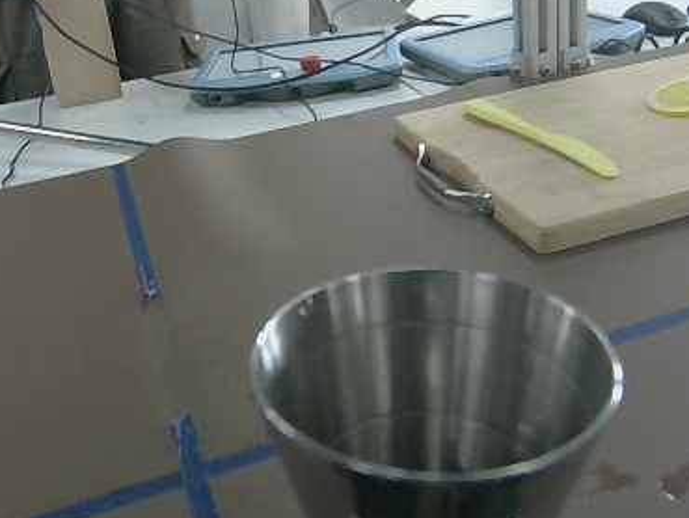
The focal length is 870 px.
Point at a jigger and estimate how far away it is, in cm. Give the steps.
Pixel: (408, 483)
Edge pixels: (274, 440), (593, 440)
Size in the image = 593 − 274 = 319 px
True size ≈ 6.0 cm
Distance = focal length × true size / size in the image = 870 × 6.0 / 319 = 16.4 cm
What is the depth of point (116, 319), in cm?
47.8
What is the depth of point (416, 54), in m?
1.252
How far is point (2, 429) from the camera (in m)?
0.396
